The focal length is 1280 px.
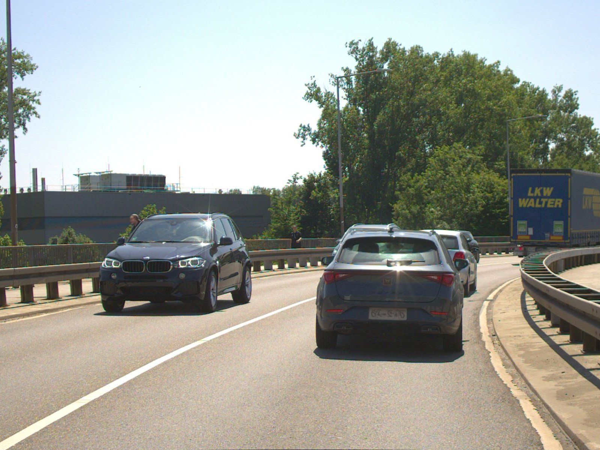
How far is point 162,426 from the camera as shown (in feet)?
31.4

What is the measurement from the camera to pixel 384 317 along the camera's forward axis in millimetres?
14080

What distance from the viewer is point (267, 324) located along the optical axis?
19892 millimetres

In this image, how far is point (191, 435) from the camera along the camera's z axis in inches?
361

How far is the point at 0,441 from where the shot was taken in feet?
29.0

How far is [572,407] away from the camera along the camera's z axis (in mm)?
10346

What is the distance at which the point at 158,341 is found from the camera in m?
17.1

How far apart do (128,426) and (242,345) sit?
6595 millimetres

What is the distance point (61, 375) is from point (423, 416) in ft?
13.8

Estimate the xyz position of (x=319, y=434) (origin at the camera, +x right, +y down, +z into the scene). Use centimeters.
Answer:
(14, 149, 924)

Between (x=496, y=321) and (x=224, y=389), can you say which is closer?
(x=224, y=389)

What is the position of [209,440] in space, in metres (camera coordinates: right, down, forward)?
(-0.63, 1.48, 8.93)

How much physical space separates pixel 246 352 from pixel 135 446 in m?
6.67

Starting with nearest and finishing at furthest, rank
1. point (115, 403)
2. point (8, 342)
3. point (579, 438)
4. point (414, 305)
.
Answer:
1. point (579, 438)
2. point (115, 403)
3. point (414, 305)
4. point (8, 342)

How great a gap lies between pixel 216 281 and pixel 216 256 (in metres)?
0.48

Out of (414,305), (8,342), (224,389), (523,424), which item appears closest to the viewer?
(523,424)

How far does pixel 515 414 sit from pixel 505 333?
26.5 feet

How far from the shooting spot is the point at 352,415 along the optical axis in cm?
1022

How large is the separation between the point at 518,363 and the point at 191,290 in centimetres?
896

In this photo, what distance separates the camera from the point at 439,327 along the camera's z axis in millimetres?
13989

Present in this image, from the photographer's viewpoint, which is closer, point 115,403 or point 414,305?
point 115,403

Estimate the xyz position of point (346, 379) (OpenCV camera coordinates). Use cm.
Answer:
(46, 153, 1281)

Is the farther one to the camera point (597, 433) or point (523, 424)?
point (523, 424)
